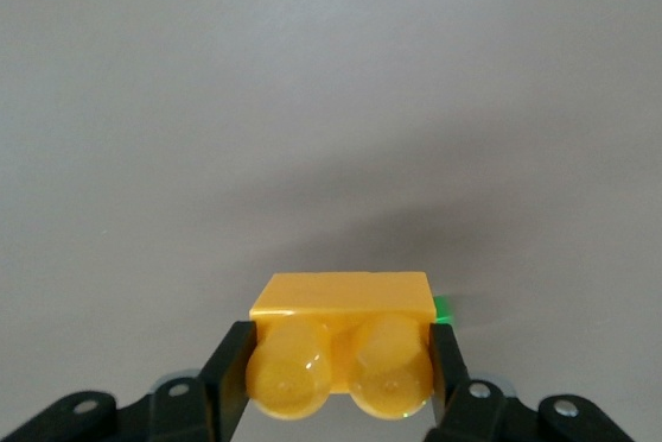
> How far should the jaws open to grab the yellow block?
5.3 centimetres
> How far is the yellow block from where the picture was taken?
15.5 centimetres
